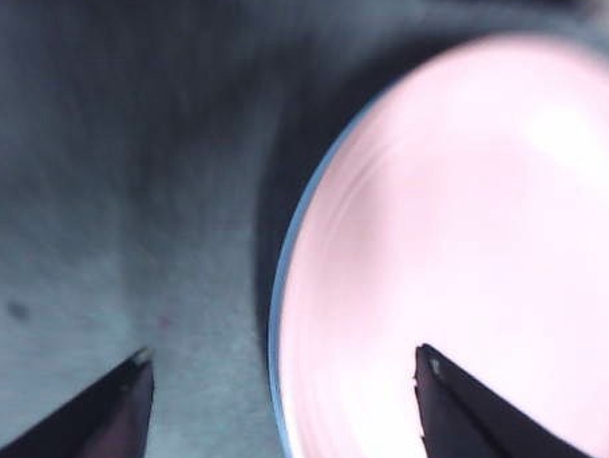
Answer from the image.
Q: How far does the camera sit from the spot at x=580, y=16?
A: 0.263 m.
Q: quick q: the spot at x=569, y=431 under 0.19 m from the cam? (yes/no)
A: No.
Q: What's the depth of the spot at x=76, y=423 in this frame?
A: Around 0.091 m.
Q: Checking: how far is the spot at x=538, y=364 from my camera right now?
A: Close to 0.249 m.
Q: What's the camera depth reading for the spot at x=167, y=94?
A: It's 0.196 m away.
